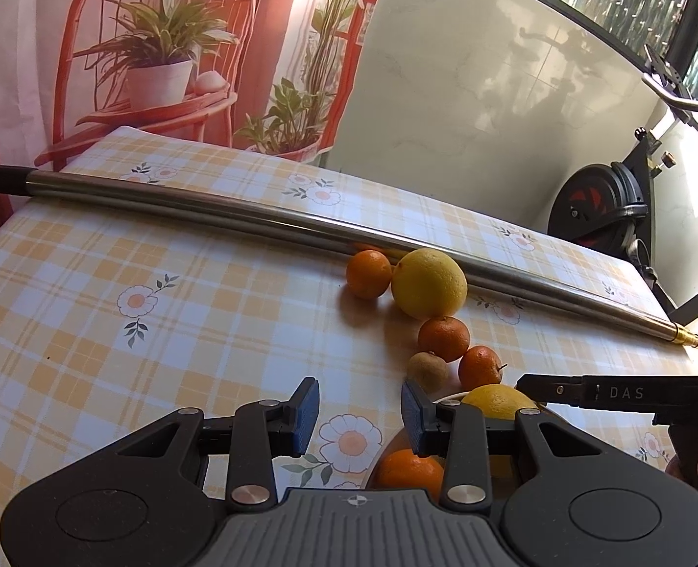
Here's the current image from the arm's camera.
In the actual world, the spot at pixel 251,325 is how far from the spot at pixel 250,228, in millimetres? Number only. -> 96
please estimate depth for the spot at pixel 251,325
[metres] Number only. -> 0.247
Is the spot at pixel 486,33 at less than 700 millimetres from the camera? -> no
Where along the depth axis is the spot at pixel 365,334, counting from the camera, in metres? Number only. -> 0.267
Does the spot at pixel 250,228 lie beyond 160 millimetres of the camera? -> yes
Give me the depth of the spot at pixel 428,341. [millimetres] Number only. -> 248
